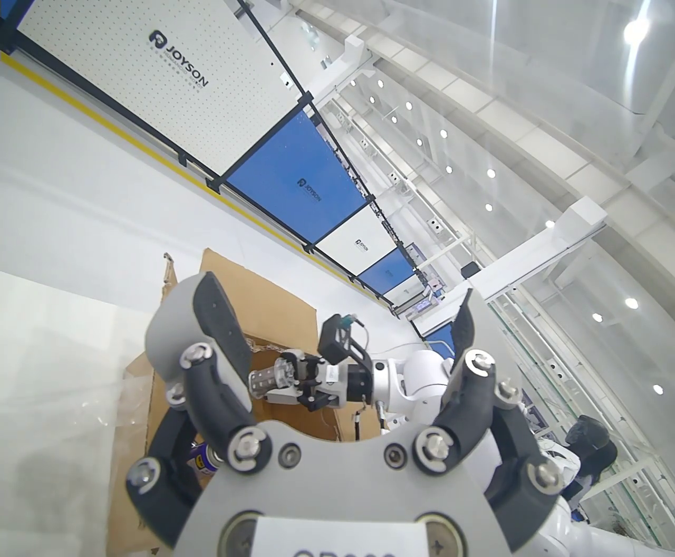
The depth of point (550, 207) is 6.89 metres.
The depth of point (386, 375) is 0.38 metres.
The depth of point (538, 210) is 7.12 metres.
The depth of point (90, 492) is 0.26 metres.
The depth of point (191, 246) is 1.58 metres.
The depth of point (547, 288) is 7.98 metres.
